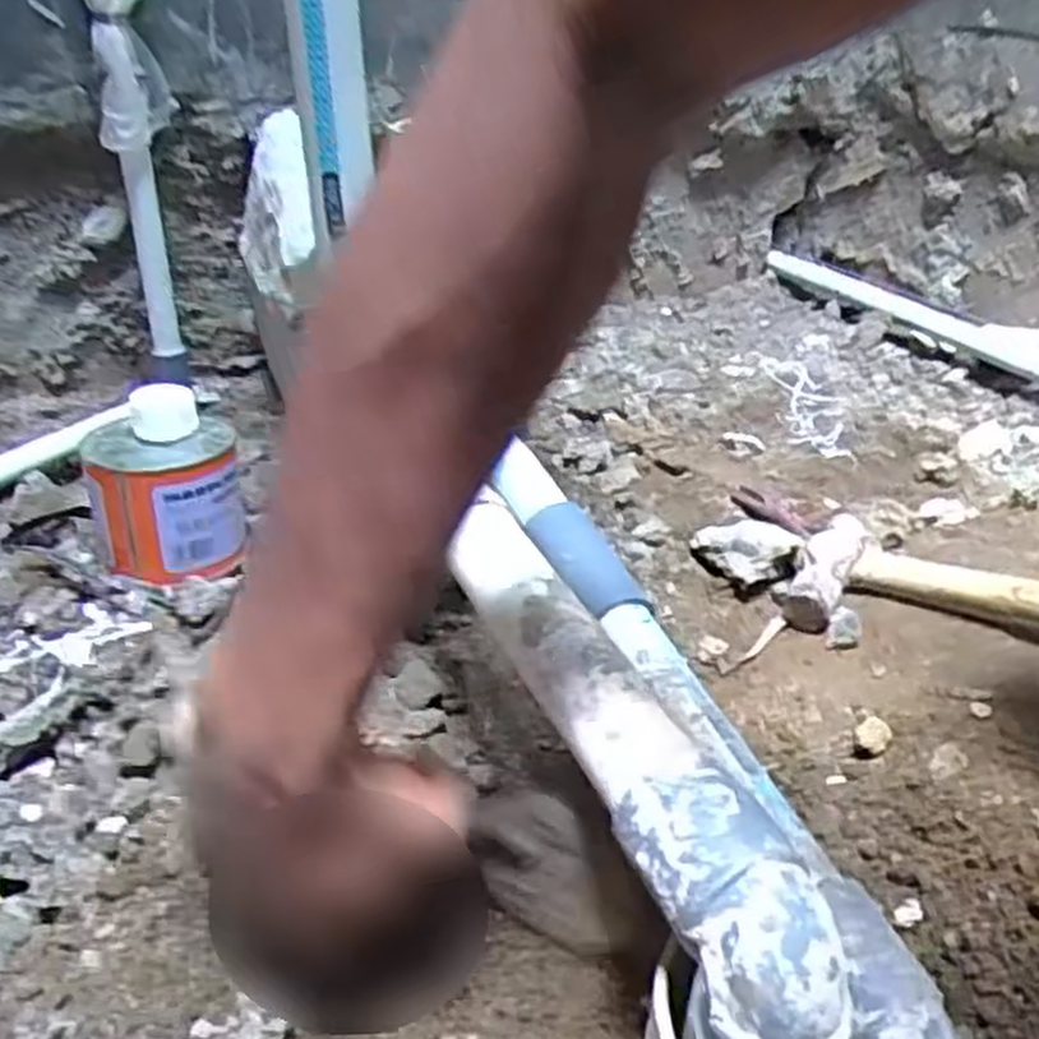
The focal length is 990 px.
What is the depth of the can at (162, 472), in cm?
68.3
